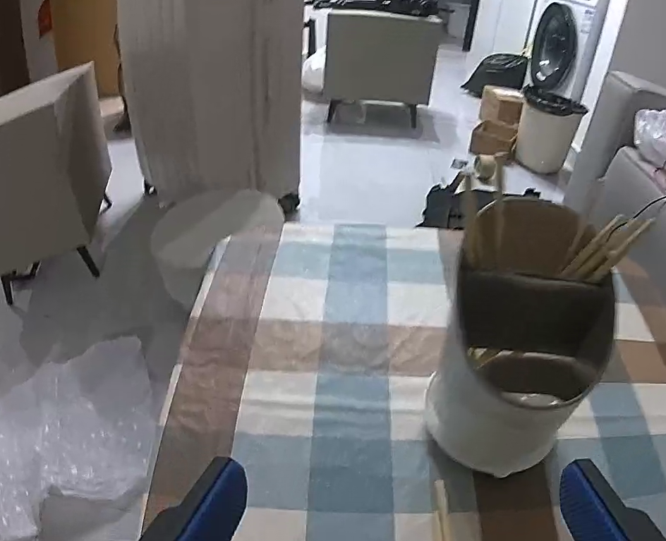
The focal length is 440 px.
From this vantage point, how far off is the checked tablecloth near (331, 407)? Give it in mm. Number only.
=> 347
